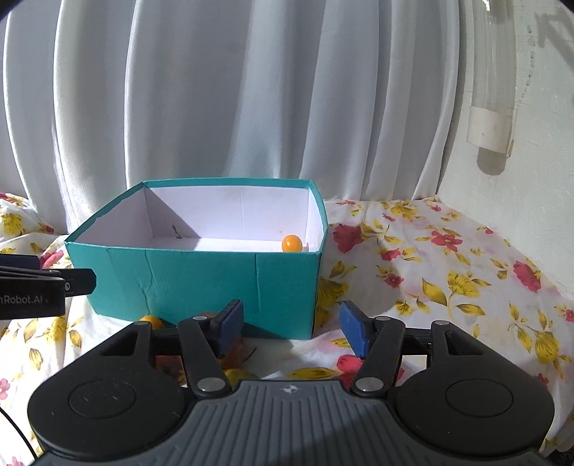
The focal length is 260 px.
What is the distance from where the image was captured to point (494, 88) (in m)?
0.352

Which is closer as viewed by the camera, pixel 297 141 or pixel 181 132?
pixel 181 132

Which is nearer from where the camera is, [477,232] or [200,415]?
[200,415]

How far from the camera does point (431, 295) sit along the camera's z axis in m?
0.327

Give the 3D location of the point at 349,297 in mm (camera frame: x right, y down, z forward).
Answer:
(78, 80, 325)

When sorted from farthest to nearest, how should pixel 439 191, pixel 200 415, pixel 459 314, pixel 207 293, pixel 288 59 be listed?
pixel 439 191
pixel 288 59
pixel 459 314
pixel 207 293
pixel 200 415

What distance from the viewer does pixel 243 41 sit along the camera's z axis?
1.269ft

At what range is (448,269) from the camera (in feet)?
1.231

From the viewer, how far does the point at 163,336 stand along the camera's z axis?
0.081 meters

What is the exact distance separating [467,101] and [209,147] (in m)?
0.598

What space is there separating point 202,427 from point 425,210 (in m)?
0.661

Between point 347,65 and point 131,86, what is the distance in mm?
393

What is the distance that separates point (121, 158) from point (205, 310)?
36.3cm

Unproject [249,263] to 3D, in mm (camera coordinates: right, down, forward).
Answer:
(-31, 26, 222)

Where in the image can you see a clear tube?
[494, 82]

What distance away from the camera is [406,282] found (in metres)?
0.351

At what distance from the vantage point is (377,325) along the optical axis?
0.094 meters

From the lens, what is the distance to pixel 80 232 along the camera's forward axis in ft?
0.852
